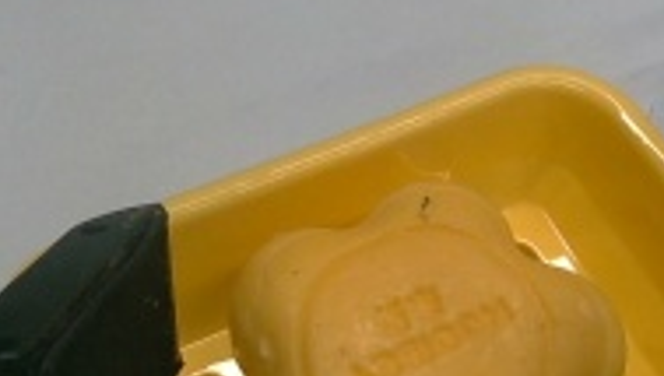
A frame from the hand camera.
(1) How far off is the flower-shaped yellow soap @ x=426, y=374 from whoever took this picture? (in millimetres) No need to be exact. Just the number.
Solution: 110
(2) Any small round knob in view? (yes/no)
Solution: no
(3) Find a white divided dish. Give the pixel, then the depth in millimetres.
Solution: not in frame
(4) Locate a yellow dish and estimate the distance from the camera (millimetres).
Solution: x=584, y=149, 155 mm
